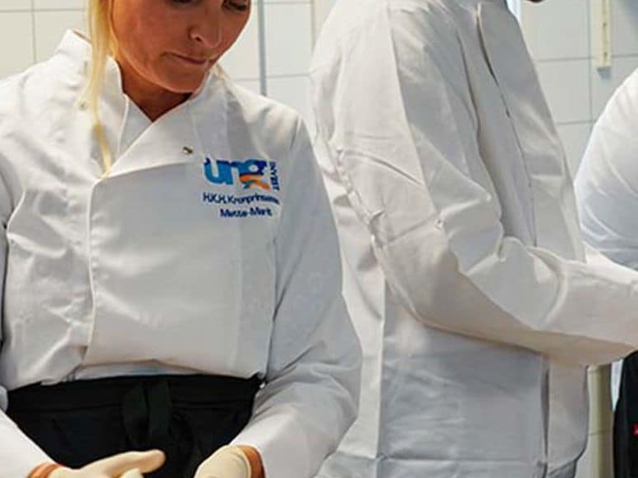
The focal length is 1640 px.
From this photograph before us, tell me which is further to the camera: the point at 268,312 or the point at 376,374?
the point at 376,374

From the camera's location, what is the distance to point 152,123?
1684 mm

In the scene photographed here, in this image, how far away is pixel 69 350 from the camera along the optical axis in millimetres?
1618

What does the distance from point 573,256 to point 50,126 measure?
2.48ft

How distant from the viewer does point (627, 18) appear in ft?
13.5

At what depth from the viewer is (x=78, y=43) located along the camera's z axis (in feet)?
5.67

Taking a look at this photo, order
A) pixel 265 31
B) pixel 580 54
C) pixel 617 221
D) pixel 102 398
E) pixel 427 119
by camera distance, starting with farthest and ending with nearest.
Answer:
pixel 580 54, pixel 265 31, pixel 617 221, pixel 427 119, pixel 102 398

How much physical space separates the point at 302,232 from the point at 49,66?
0.32m

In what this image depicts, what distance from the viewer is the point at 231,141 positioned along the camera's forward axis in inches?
67.4

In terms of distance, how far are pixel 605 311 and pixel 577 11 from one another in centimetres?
215

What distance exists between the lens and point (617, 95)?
2548 mm

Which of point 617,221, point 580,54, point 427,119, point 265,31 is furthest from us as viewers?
point 580,54

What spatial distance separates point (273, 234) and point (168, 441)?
24 cm

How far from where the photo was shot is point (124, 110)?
5.51 feet

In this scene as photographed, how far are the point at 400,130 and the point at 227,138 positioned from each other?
0.31 meters

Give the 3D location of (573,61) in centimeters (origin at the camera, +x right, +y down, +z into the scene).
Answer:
(63, -44, 405)

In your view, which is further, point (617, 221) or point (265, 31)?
point (265, 31)

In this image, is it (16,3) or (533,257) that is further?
(16,3)

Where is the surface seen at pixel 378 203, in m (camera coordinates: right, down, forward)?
(0.07, -0.04, 1.98)

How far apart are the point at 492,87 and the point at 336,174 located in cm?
23

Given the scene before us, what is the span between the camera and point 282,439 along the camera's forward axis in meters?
1.62

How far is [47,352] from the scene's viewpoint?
1.61 meters

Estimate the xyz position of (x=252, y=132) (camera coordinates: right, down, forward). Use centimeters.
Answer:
(-7, -11, 173)
